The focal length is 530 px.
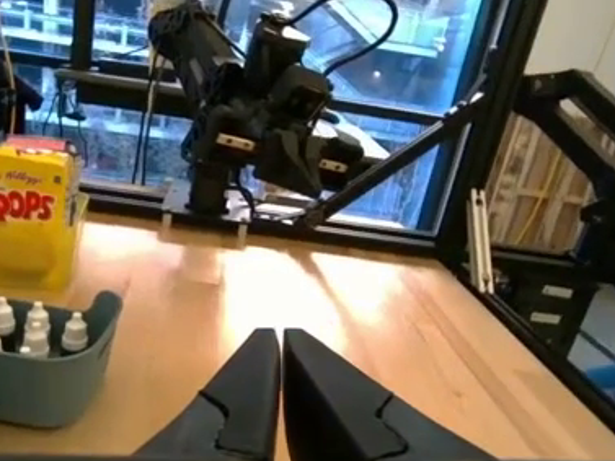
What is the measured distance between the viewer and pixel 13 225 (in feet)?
1.484

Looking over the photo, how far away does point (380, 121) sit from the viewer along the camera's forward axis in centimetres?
374.5

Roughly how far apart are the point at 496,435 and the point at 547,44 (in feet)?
11.033

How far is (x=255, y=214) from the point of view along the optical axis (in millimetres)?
772

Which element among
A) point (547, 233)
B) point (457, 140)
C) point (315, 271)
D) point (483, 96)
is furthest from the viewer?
point (547, 233)

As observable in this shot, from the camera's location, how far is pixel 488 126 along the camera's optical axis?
2.511ft

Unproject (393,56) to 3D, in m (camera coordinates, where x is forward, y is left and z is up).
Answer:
(3.679, -0.552, 1.149)

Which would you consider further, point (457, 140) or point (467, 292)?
point (457, 140)

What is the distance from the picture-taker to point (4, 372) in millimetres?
283

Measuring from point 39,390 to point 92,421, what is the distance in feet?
0.151

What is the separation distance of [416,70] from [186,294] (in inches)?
137.90

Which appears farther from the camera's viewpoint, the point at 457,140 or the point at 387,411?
the point at 457,140

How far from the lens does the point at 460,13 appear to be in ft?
12.186

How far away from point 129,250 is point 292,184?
21.6 cm

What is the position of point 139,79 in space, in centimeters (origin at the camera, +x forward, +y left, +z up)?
(116.0, 37.8, 34.1)

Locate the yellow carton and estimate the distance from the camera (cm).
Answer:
(30,206), 45.5 cm

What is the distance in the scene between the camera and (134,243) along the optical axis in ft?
2.069

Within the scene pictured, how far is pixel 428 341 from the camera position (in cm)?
54.8
